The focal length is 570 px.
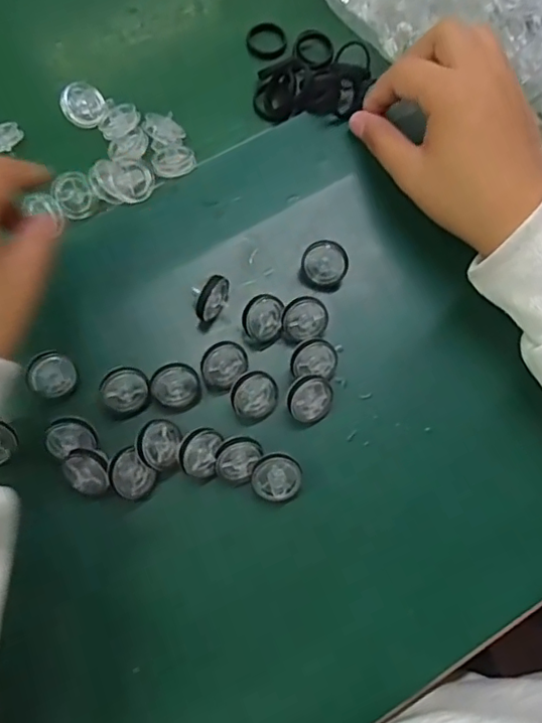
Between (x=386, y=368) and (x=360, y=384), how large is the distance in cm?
1.7

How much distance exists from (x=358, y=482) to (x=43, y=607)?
0.17 meters

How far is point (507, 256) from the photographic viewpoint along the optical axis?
0.27 metres

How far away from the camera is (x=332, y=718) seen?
275 mm

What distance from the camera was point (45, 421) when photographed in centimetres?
28.6

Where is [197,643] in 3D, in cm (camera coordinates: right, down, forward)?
(-3.6, 14.0, 28.2)

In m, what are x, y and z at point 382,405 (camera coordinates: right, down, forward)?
(0.060, 0.024, 0.308)

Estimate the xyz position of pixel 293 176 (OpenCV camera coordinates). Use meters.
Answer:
(0.013, -0.108, 0.333)

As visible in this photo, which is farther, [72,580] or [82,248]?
[82,248]

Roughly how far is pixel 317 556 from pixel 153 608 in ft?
0.29

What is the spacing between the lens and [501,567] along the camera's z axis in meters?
0.29

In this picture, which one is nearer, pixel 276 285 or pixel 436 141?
pixel 436 141

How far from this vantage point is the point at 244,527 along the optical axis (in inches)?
11.79

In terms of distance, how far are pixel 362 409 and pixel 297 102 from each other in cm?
19.2

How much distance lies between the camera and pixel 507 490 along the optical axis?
0.965 feet

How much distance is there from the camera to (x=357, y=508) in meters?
0.30

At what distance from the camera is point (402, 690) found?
11.01 inches

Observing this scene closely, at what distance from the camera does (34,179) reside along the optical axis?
25.3 cm

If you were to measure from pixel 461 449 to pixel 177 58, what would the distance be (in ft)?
1.39

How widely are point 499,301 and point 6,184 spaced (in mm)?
233
